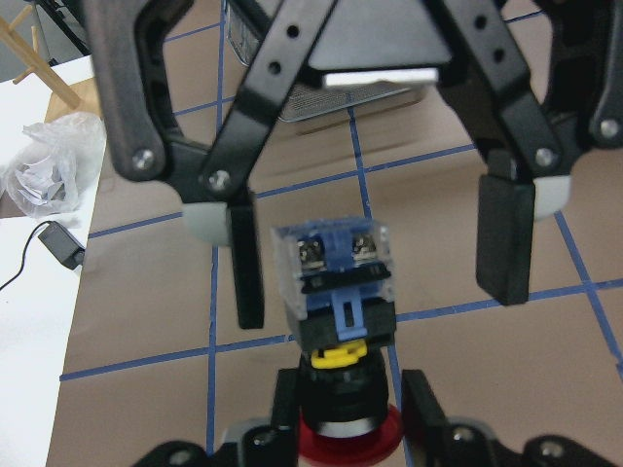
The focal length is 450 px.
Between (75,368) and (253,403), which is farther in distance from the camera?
(75,368)

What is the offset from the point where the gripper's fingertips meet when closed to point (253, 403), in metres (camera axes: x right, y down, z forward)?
(-0.088, 0.153, 0.406)

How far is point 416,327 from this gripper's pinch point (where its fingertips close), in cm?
41.9

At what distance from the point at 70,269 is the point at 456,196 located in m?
0.69

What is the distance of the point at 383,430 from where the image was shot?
143mm

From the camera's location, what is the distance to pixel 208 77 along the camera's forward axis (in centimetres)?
89.3

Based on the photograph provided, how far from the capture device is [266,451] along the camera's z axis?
0.352ft

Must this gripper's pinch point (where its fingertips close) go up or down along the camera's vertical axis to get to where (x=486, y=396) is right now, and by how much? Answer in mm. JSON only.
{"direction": "down", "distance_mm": 122}

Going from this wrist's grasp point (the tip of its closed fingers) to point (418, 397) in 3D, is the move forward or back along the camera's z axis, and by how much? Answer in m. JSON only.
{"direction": "back", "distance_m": 0.026}

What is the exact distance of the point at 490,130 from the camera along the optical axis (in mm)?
128

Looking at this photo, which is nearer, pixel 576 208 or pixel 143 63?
pixel 143 63

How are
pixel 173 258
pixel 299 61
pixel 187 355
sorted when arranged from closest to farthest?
1. pixel 299 61
2. pixel 187 355
3. pixel 173 258

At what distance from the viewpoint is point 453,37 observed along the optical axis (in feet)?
0.37

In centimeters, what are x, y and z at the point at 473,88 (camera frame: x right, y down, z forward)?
(4.4, -4.0, 12.4)

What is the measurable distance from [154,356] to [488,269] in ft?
1.88

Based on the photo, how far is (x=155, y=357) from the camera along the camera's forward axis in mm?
634

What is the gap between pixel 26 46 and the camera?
0.94 metres

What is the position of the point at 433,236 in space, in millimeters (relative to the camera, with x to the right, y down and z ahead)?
(161, 2, 609)

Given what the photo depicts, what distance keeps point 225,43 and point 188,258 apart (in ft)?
1.61

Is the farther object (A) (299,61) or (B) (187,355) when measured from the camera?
(B) (187,355)

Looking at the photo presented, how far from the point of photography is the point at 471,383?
0.51 metres

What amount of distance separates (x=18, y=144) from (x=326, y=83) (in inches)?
45.43

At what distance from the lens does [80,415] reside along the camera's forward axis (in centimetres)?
62.1

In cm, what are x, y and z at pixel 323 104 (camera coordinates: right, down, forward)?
(1.6, -22.2, 76.5)

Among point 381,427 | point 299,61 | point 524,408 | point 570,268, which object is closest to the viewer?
point 299,61

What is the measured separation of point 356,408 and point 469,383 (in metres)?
0.43

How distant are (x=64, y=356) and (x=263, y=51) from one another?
0.71 m
